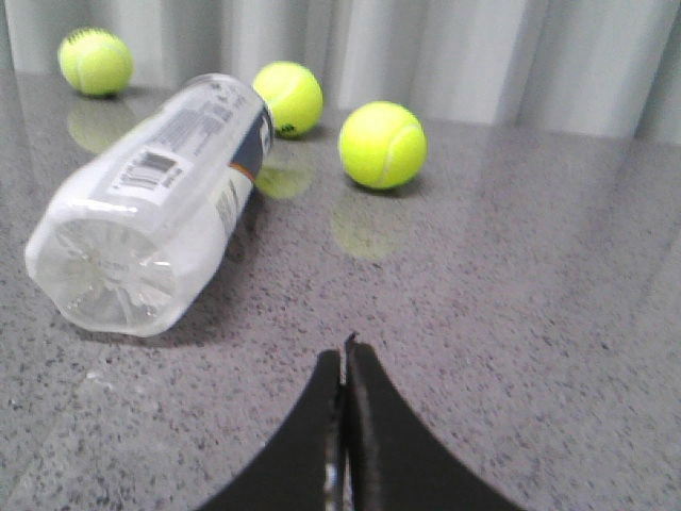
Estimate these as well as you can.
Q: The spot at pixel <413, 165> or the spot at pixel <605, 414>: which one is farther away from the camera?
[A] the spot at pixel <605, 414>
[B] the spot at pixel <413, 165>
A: [B] the spot at pixel <413, 165>
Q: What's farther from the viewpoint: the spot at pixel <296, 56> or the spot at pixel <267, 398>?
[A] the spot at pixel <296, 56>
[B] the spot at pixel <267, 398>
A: [A] the spot at pixel <296, 56>
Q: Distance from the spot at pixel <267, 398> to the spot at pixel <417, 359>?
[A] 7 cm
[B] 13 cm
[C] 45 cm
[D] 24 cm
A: [A] 7 cm
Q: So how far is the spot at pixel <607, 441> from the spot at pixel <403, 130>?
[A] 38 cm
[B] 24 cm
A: [B] 24 cm
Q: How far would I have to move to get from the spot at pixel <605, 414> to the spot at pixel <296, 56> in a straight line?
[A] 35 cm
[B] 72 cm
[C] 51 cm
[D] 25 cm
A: [C] 51 cm
